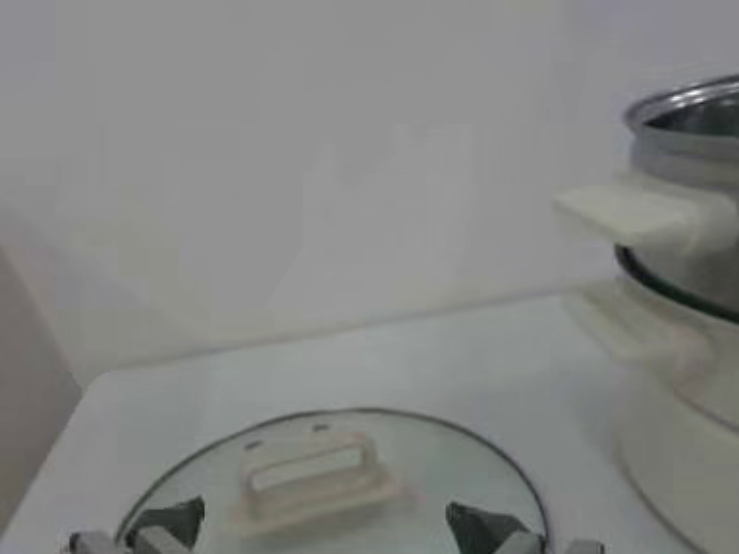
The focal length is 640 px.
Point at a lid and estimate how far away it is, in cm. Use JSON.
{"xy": [327, 487], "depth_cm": 39.4}
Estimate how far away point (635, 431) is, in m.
0.378
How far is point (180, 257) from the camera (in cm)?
63.9
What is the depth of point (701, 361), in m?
0.288
